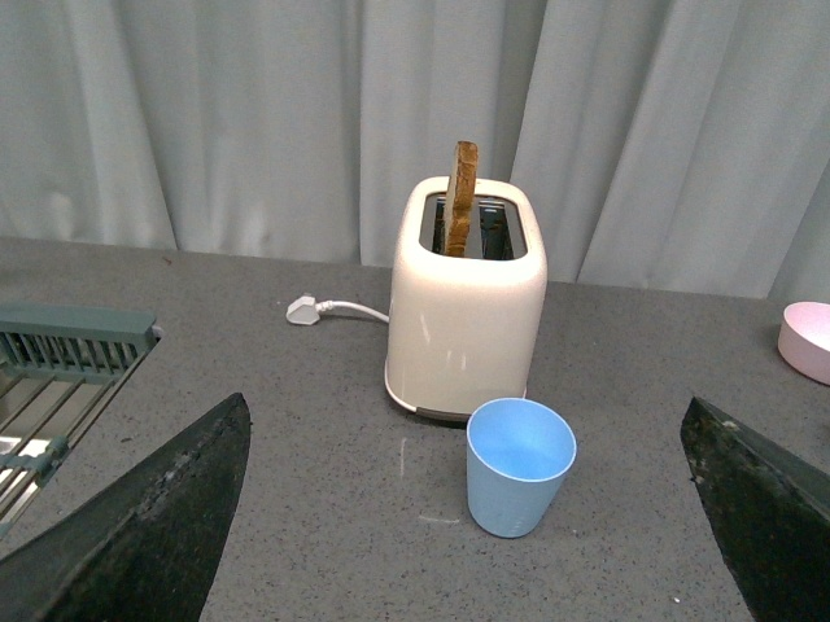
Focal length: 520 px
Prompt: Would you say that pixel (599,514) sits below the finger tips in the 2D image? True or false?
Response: true

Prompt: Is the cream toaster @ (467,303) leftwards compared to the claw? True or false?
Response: false

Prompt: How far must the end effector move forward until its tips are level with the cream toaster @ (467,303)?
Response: 28.0 cm

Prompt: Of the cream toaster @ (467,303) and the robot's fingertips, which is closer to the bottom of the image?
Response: the robot's fingertips

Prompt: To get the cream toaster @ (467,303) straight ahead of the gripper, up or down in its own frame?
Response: down

